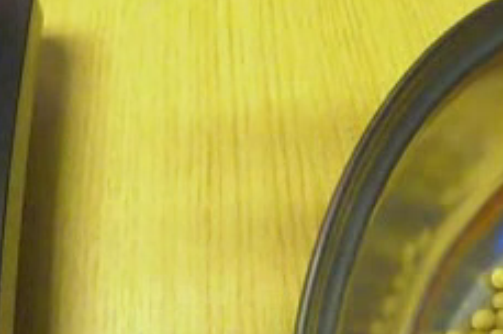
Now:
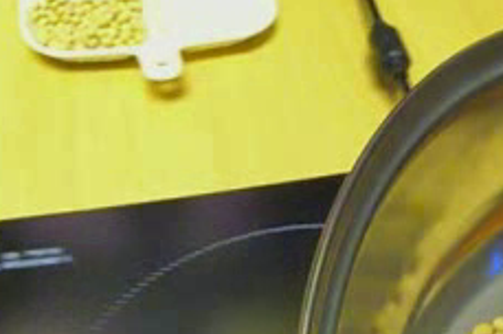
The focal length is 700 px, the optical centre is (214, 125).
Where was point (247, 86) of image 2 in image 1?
out of view
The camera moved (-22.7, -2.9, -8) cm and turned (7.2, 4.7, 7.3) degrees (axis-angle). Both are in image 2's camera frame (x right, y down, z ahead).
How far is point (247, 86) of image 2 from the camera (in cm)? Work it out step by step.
Match in image 1: out of view, so can't triangulate
Depth ≈ 37.0 cm
